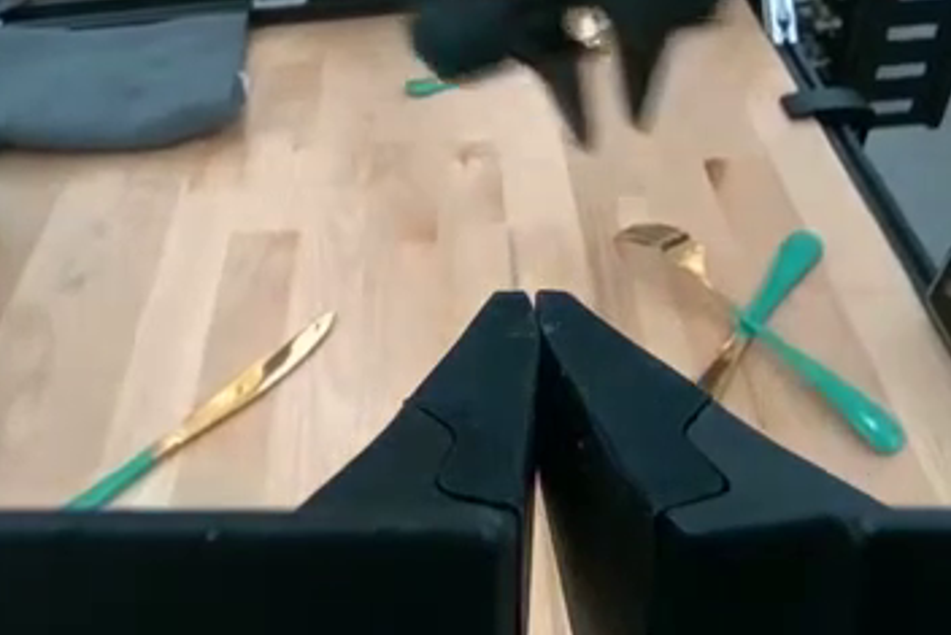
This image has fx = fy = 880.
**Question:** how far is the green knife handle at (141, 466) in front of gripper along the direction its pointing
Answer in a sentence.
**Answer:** Counting only the direction the gripper points, the green knife handle at (141, 466) is ahead of the jaw tips by 0.289 m.

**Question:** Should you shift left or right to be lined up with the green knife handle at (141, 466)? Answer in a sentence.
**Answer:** With the gripper as reference, the green knife handle at (141, 466) sits to the left.

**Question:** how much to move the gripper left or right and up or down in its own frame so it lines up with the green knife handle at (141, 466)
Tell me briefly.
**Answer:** You'd move 0.173 m to the left and 0.241 m down.

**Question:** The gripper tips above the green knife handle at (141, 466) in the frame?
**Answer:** Yes.

